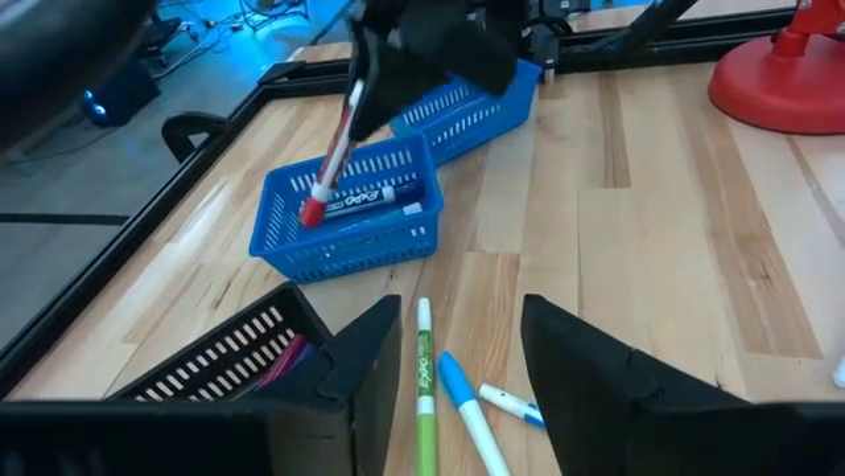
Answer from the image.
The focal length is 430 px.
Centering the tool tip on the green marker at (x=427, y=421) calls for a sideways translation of 0.9 cm to the left.
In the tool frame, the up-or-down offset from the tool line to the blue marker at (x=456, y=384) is 11.9 cm down.
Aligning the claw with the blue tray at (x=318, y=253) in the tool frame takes 9.4 cm to the left and 6.7 cm down.
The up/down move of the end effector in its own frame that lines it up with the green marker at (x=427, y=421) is 13.2 cm down.
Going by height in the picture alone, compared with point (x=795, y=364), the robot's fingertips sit higher.
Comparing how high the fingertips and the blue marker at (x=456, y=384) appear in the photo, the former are higher.
